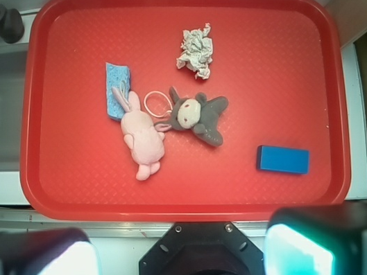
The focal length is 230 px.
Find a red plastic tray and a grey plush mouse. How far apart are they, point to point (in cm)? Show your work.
Red plastic tray: at (57, 192), depth: about 27.8 cm
Grey plush mouse: at (200, 116), depth: about 25.4 cm
Difference in the image plane: about 19.6 cm
Depth difference = 27.8 - 25.4 = 2.4 cm
Total distance = sqrt(difference in the image plane^2 + depth difference^2) = sqrt(19.6^2 + 2.4^2) = 19.7 cm
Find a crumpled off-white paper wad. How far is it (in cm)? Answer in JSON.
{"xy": [197, 51], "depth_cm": 27.3}
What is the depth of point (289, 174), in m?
0.286
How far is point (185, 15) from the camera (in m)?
0.297
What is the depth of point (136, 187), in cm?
28.1
